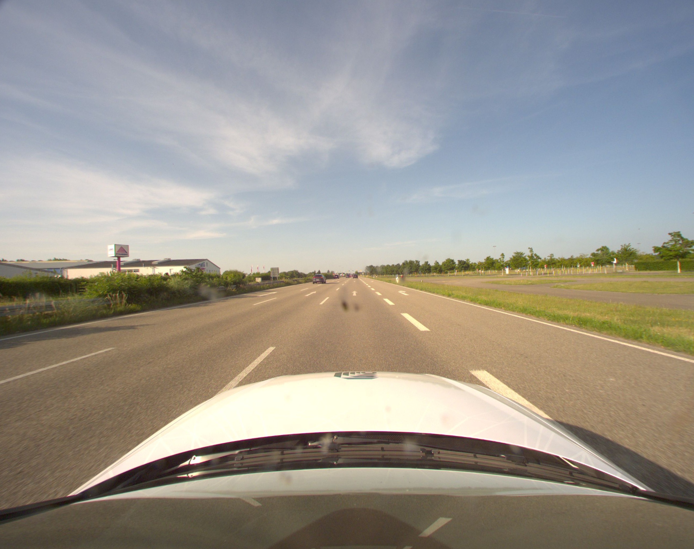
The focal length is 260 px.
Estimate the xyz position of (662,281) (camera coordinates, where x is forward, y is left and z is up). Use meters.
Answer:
(27.02, -32.35, -0.89)

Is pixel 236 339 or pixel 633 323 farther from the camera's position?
pixel 633 323

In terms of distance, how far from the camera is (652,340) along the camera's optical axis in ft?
18.0

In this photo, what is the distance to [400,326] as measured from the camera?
7.49 metres

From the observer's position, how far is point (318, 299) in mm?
15709

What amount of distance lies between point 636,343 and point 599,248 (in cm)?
6003

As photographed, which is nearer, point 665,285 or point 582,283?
point 665,285

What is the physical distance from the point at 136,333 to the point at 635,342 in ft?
39.0

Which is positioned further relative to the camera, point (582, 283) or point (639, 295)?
point (582, 283)

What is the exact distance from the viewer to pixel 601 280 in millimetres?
34443

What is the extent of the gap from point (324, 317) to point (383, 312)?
8.31 ft

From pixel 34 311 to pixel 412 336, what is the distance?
11.9m

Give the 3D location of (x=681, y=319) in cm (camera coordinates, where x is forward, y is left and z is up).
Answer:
(756, -960, -135)

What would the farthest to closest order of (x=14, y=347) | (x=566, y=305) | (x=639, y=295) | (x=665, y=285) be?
1. (x=665, y=285)
2. (x=639, y=295)
3. (x=566, y=305)
4. (x=14, y=347)

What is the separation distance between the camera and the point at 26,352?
5.34 m

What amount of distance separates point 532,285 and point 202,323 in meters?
37.4

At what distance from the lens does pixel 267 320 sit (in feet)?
28.9

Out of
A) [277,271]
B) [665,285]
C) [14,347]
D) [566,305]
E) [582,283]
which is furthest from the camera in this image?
[277,271]

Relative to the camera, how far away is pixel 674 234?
39.4m

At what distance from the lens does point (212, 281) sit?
1908cm

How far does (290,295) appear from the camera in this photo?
19.6 m

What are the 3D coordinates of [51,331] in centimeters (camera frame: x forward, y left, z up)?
(738, 854, -165)

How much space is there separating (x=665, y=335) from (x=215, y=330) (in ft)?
34.8
